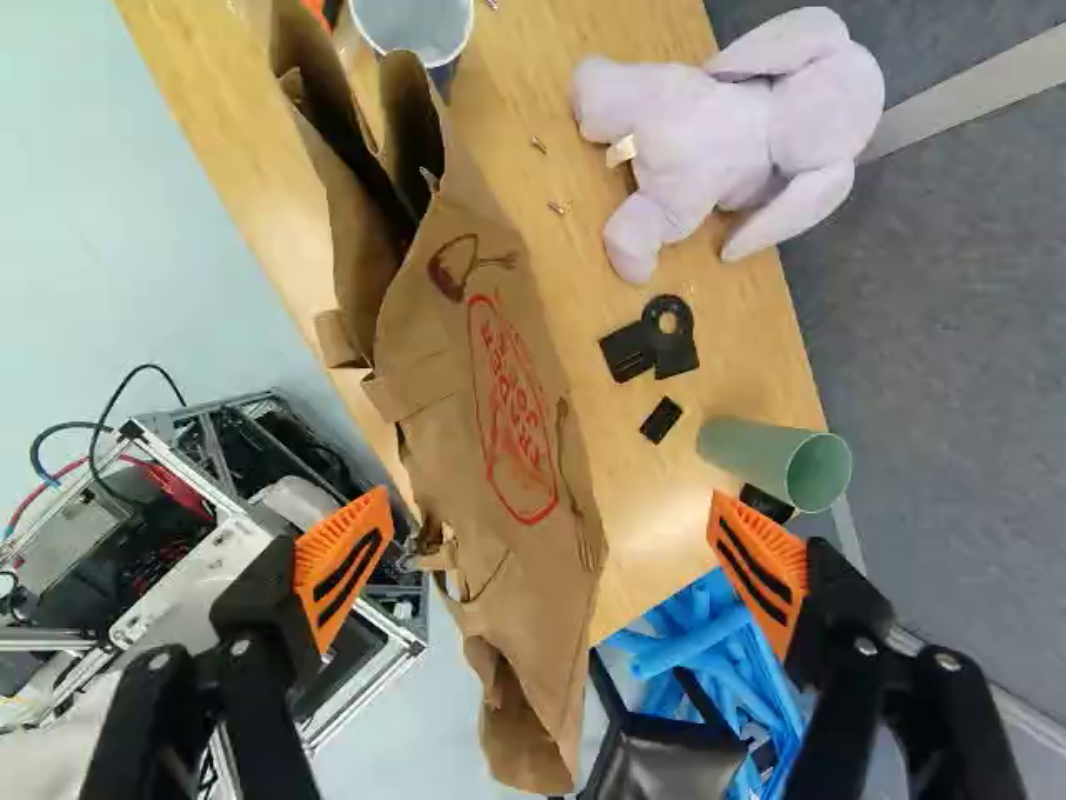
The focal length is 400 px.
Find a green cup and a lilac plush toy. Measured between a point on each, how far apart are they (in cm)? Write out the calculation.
Green cup: pixel (780, 464), depth ≈ 41.8 cm
Lilac plush toy: pixel (740, 125), depth ≈ 38.0 cm
Offset across the image ≈ 33.7 cm
Depth offset = 41.8 - 38.0 = 3.8 cm
Distance = sqrt(offset across the image^2 + depth offset^2) = sqrt(33.7^2 + 3.8^2) = 33.9 cm
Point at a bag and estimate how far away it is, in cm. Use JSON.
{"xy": [485, 367], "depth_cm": 29.1}
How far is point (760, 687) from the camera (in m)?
1.393
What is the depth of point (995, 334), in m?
0.399
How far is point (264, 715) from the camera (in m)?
0.087
